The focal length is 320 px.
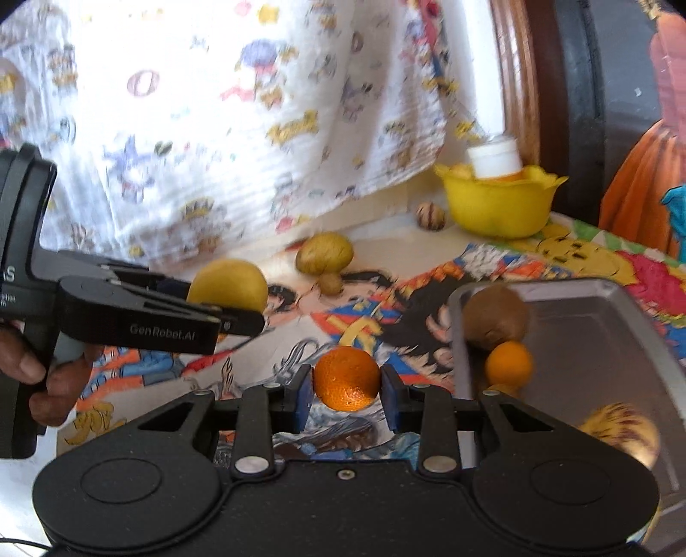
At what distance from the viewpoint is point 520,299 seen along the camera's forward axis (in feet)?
0.746

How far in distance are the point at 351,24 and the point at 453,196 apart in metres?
0.297

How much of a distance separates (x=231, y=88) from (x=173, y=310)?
248 mm

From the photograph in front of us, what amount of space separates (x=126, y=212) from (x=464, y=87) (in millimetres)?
611

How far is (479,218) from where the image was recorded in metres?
0.433

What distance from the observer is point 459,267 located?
381 millimetres

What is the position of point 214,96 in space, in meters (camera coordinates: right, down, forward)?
(-0.130, -0.198, 0.253)

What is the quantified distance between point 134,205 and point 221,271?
5.68 inches

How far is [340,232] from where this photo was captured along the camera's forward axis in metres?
0.463

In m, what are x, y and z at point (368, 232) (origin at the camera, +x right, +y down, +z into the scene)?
(0.035, -0.098, 0.495)

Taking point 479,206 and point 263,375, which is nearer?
point 263,375

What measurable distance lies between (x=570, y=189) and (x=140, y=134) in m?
0.857

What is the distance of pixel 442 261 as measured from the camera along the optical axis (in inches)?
15.89

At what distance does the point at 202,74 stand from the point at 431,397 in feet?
1.092

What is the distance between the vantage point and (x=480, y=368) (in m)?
0.218

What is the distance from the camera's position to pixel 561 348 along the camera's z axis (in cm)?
22.1

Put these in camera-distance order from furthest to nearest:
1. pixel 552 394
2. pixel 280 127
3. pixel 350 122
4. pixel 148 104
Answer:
pixel 350 122 > pixel 280 127 > pixel 148 104 > pixel 552 394

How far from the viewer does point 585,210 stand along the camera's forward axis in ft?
1.999

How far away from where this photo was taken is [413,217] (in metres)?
0.535

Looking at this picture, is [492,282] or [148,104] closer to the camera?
[148,104]

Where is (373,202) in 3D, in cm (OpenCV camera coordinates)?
(4.1, -14.3, 47.9)

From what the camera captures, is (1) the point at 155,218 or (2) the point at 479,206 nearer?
(1) the point at 155,218

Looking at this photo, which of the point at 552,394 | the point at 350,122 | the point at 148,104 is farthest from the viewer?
the point at 350,122
